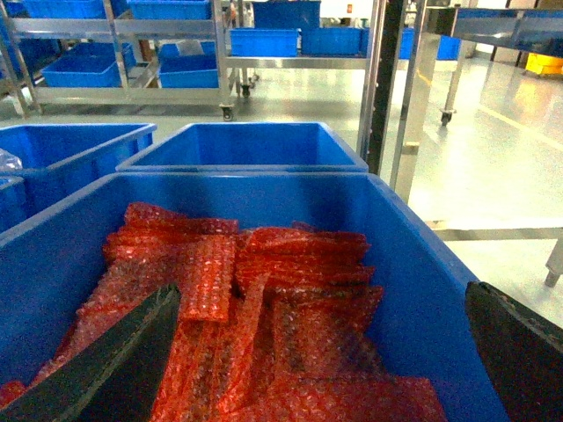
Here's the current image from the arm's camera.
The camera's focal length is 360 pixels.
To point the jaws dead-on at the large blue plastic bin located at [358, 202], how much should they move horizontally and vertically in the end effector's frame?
right: 0.078 meters, down: 0.146 meters
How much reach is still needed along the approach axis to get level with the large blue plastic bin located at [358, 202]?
0.337 meters
